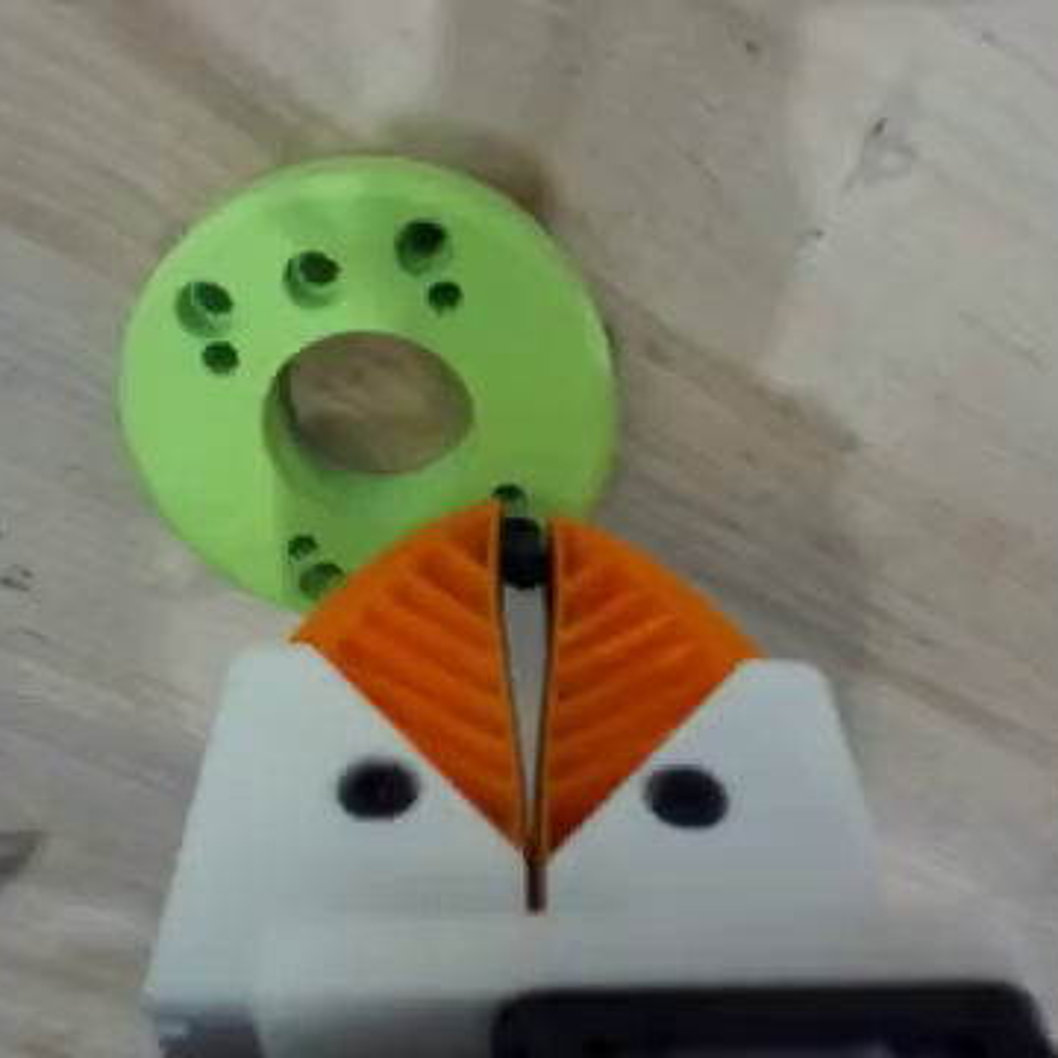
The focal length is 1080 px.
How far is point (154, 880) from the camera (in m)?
0.273
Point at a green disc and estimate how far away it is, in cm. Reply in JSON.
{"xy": [365, 245], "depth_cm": 17.4}
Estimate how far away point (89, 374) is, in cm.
20.4
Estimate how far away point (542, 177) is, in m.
0.188
